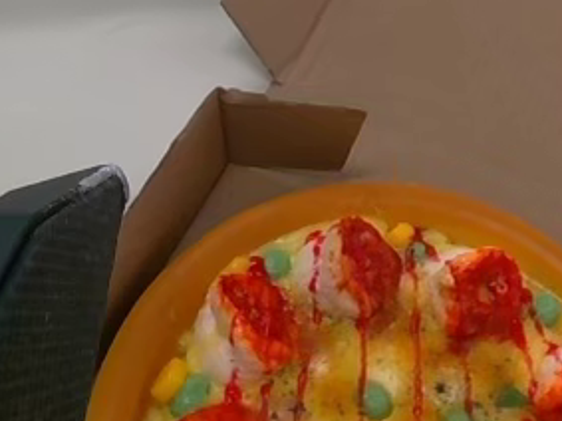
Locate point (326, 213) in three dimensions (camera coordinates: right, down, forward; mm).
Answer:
(15, 1, 251)

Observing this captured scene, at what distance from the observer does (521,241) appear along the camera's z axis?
0.244 meters

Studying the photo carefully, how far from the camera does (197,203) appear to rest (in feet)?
0.872

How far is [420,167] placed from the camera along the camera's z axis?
281 millimetres

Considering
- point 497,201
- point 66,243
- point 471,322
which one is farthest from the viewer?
point 497,201

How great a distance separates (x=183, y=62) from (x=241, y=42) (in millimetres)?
26

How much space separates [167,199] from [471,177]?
11.0 cm

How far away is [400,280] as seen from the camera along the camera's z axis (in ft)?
0.777

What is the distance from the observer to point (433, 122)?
292 millimetres

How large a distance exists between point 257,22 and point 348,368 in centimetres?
13.8

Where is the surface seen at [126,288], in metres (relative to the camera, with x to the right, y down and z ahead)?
(-0.046, 0.023, 0.237)

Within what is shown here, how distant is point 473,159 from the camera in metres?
0.283

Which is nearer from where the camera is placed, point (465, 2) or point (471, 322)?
point (471, 322)

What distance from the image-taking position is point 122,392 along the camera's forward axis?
22.0cm

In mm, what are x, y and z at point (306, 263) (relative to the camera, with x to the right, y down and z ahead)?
(8, 16, 238)

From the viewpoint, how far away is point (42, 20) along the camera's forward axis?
0.322 m

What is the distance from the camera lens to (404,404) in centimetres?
21.9

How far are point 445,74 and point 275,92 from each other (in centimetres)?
6.9

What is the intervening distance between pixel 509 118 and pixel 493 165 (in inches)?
0.94

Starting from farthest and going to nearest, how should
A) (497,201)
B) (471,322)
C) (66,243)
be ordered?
(497,201)
(471,322)
(66,243)

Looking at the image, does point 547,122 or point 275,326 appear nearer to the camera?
point 275,326

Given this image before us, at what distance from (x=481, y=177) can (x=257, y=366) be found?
11.3 centimetres

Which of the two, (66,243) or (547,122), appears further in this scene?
(547,122)
